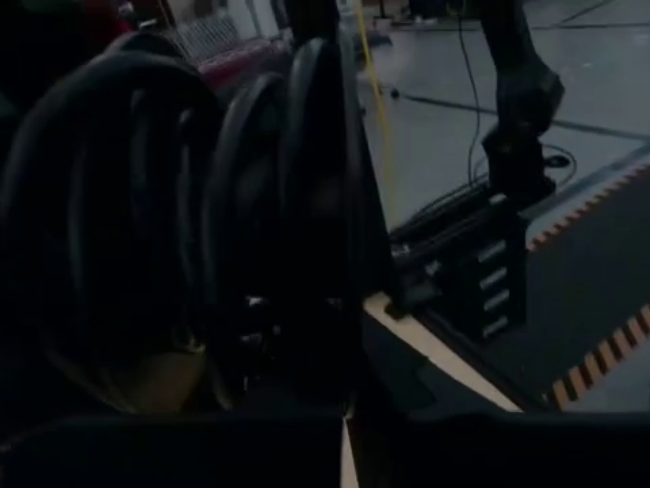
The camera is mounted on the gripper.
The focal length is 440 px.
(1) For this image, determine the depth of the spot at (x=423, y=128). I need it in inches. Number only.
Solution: 109.7
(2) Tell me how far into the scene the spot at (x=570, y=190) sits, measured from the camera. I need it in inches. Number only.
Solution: 71.4
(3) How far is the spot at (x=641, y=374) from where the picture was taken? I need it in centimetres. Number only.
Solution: 110.6
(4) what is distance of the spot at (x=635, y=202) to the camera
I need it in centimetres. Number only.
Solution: 164.1
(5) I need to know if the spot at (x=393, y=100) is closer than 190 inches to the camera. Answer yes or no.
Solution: Yes.
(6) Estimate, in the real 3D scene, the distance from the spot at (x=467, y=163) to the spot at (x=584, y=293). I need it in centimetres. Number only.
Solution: 104.5
